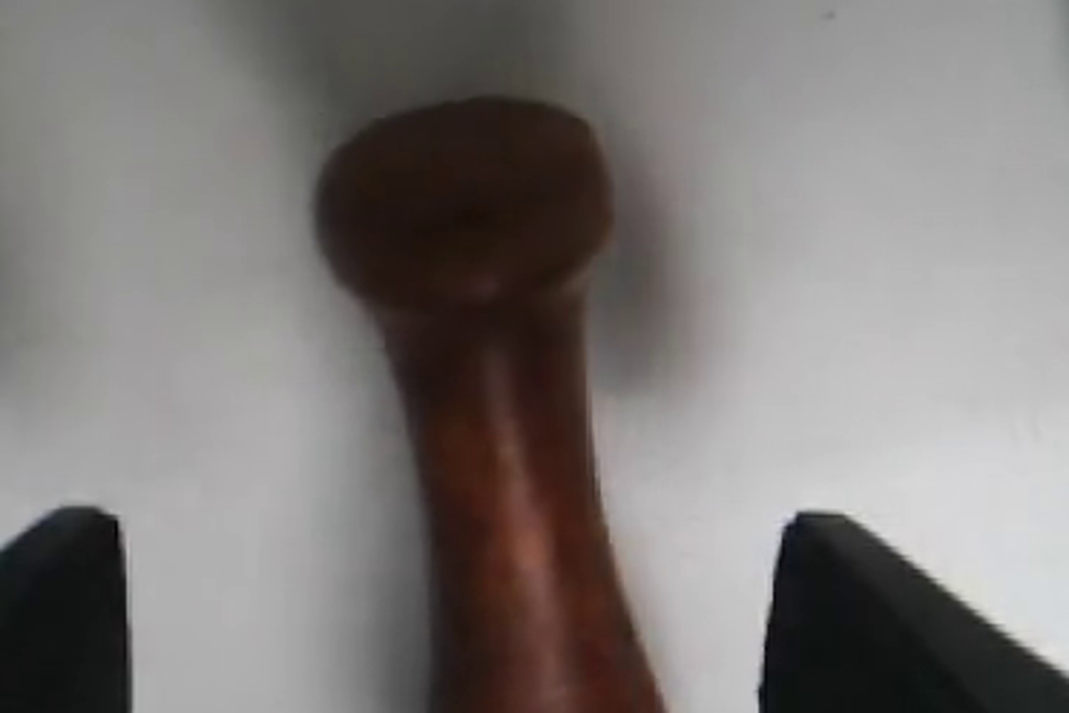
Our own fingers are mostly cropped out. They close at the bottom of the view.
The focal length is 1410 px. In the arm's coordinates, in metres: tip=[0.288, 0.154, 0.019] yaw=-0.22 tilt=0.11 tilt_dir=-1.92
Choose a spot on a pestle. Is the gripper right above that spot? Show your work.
Pestle: pixel (518, 608)
Where the gripper would land: (445, 642)
Error right in the image: about 0.006 m
Error up in the image: about 0.004 m
Image right, in the arm's axes = (cos(yaw), sin(yaw)) = (cos(-0.22), sin(-0.22)) = (0.976, -0.218)
Image up, in the arm's axes = (-sin(yaw), cos(yaw)) = (0.218, 0.976)
Move = error right * image right + error up * image up = 0.006 * (0.976, -0.218) + 0.004 * (0.218, 0.976) = (0.007, 0.003) m
New position = tip + move = (0.288, 0.154) + (0.007, 0.003) = (0.295, 0.157) m
Distance to move = sqrt(0.007^2 + 0.003^2) = 0.008 m
Lined up (within 0.02 m)? 0.008 < 0.02, so yes
